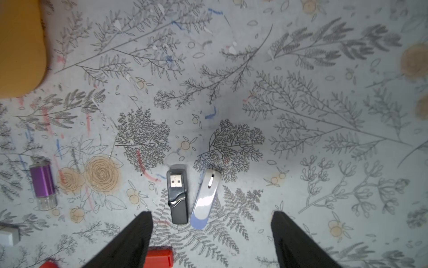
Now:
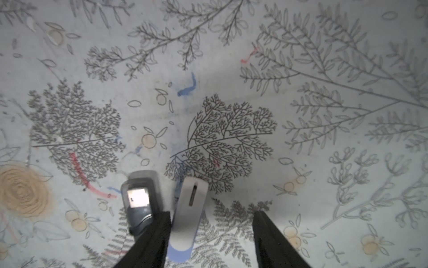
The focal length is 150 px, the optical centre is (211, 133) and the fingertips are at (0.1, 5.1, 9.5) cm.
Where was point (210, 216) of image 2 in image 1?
[221, 198]
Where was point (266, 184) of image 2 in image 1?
[258, 177]
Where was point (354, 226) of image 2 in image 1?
[322, 213]
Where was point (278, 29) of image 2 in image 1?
[264, 83]
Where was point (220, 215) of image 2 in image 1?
[227, 198]
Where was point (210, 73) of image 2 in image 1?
[224, 106]
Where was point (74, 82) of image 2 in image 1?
[146, 109]
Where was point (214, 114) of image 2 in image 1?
[226, 130]
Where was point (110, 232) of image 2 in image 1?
[153, 206]
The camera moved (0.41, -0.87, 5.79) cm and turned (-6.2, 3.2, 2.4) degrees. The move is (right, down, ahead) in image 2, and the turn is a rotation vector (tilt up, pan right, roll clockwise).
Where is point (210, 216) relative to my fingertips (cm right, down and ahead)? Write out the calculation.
Same point in image 1: (221, 198)
Lens distortion: small
Corrected for the turn = (221, 198) rotated by (6.2, -3.2, -2.4) degrees = (215, 179)
Disparity in y = 179 - 216 = -37 px
Pixels from centre = 179 - 133 = 46 px
Depth = (focal length × move down - pixels from centre × move ahead) / disparity = (150 × (-0.87) - 46 × 5.79) / (-37) = (-130.5 - 266.34) / (-37) = -396.84 / (-37) = 10.7 cm
Right of the camera ≈ -0.1 cm
Down from the camera ≈ 5.5 cm
Offset = (right, down, depth) - fingertips = (-0.1, 5.5, 10.7) - (0.1, 5.1, 9.5) = (-0.2, 0.4, 1.2) cm
Between the fingers? maybe
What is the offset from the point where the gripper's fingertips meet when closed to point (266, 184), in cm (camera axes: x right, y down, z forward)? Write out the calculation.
Same point in image 1: (258, 177)
Lens distortion: small
Corrected for the turn = (258, 177) rotated by (6.2, -3.2, -2.4) degrees = (249, 158)
Disparity in y = 158 - 184 = -26 px
Pixels from centre = 158 - 133 = 25 px
Depth = (focal length × move down - pixels from centre × move ahead) / disparity = (150 × (-0.87) - 25 × 5.79) / (-26) = (-130.5 - 144.75) / (-26) = -275.25 / (-26) = 10.6 cm
Right of the camera ≈ 3.8 cm
Down from the camera ≈ 3.3 cm
Offset = (right, down, depth) - fingertips = (3.8, 3.3, 10.6) - (0.1, 5.1, 9.5) = (3.7, -1.8, 1.1) cm
Between the fingers? no
